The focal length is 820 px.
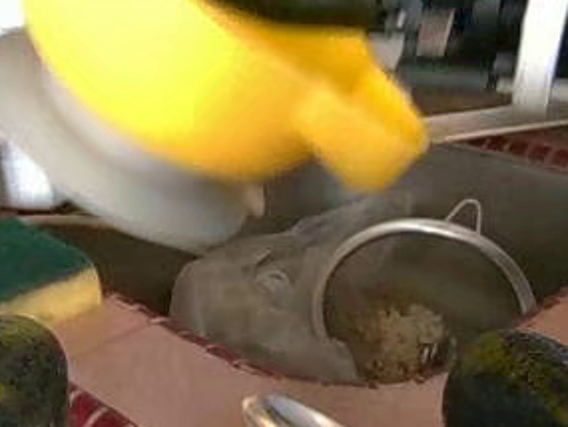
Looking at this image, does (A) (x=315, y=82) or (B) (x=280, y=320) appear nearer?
(A) (x=315, y=82)

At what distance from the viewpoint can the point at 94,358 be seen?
37.2 cm

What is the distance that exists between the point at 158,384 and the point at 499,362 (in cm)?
27.4

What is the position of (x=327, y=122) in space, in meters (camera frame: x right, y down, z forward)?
(0.010, -0.022, 0.210)

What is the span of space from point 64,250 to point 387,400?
0.195 meters

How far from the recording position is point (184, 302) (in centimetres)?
56.1

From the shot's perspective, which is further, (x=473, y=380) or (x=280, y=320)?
(x=280, y=320)

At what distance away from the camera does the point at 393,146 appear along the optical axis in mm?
215

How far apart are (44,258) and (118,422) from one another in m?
0.130

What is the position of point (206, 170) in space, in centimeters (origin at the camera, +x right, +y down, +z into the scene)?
(-2.2, -1.1, 22.4)

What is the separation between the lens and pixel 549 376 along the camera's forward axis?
0.290 ft

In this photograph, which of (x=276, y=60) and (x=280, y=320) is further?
(x=280, y=320)

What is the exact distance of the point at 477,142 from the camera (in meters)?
0.738

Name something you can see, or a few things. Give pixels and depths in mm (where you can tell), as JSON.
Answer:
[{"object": "green sponge", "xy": [4, 270], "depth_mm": 409}, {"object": "wire strainer", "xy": [413, 302]}]

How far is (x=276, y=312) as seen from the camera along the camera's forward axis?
2.064 feet

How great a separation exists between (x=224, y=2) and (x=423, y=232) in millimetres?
465

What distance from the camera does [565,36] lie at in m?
0.236

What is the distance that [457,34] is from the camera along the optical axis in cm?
24.0
